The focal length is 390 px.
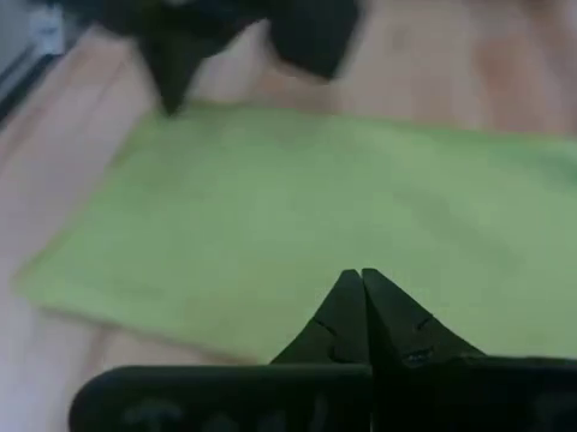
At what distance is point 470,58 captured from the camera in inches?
10.35

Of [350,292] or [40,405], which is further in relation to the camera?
[40,405]

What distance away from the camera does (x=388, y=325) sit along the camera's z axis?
7.1cm

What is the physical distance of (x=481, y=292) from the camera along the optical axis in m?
0.165

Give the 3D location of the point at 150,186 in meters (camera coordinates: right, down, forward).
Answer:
(-0.078, -0.017, 0.229)

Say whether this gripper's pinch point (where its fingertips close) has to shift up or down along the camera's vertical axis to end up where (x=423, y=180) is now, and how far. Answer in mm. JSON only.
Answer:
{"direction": "up", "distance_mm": 38}

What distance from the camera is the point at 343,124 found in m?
0.240

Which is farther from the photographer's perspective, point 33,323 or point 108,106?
point 108,106

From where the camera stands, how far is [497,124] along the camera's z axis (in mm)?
223

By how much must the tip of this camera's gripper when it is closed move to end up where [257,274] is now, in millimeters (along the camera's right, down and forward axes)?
(-33, 8, 78)

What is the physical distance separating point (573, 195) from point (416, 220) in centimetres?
8.2

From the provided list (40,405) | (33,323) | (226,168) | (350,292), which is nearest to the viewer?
(350,292)

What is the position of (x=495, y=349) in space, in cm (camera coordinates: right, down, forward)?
(8.3, 5.4, 15.0)

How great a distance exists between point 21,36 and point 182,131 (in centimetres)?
22.0

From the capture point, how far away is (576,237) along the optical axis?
0.568ft

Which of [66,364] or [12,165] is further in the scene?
[12,165]

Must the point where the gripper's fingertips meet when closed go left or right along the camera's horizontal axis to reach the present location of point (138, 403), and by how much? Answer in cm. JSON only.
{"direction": "left", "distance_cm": 3.2}

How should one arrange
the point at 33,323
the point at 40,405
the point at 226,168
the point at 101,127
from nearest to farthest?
the point at 40,405
the point at 33,323
the point at 226,168
the point at 101,127

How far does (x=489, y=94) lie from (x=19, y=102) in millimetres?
329

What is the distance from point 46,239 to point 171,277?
0.079 metres

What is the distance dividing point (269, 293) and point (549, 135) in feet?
0.593

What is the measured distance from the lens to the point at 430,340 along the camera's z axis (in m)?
0.065

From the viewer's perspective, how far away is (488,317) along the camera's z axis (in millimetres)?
158

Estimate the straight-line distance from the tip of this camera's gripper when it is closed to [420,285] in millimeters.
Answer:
76

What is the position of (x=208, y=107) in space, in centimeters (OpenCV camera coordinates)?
(-5.3, -7.3, 26.7)

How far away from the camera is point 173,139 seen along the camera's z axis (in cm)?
25.1
